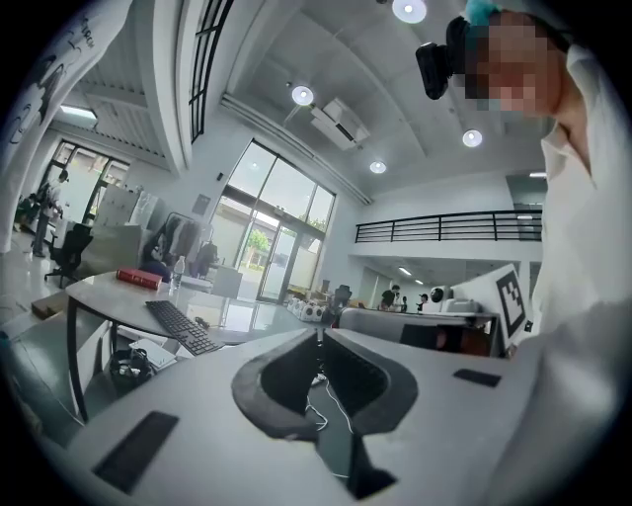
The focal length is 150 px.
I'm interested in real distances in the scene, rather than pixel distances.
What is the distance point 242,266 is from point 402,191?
561.8 cm

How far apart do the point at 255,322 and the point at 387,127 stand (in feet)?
17.726

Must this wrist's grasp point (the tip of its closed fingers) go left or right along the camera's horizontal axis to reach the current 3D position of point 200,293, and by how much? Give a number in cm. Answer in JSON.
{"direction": "left", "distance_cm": 86.5}

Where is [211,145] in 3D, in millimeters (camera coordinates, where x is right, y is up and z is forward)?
(-2588, 2680, 2728)

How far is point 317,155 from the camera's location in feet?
13.476

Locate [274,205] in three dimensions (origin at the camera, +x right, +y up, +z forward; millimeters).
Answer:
(-1254, 1443, 4138)

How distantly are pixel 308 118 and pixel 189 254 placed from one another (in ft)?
15.202

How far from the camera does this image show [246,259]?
3697mm

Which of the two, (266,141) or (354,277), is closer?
(266,141)

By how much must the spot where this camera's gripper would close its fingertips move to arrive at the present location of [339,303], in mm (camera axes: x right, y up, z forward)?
(607, -1322, 3885)

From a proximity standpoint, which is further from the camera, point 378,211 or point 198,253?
point 378,211

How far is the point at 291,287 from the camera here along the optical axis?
14.499ft

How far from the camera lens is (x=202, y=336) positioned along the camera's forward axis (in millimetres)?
424

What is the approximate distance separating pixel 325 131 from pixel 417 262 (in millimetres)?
4652

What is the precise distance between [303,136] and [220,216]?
345.1cm

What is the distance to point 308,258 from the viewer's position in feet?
15.952

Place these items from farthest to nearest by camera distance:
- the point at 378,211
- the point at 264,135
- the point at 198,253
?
the point at 378,211 → the point at 264,135 → the point at 198,253

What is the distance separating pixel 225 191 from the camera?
3.291m

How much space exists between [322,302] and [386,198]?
4.340 meters

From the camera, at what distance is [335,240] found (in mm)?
5103

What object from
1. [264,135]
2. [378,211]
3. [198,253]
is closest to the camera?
[198,253]

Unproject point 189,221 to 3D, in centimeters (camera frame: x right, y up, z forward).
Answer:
(-257.5, 65.7, 242.6)

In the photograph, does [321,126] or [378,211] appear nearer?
[321,126]

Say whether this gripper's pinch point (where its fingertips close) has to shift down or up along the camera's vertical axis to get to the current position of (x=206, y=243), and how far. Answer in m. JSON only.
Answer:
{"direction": "up", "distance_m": 0.279}

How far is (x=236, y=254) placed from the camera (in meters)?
3.514

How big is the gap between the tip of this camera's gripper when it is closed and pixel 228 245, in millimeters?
3966

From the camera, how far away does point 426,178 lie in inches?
155.12
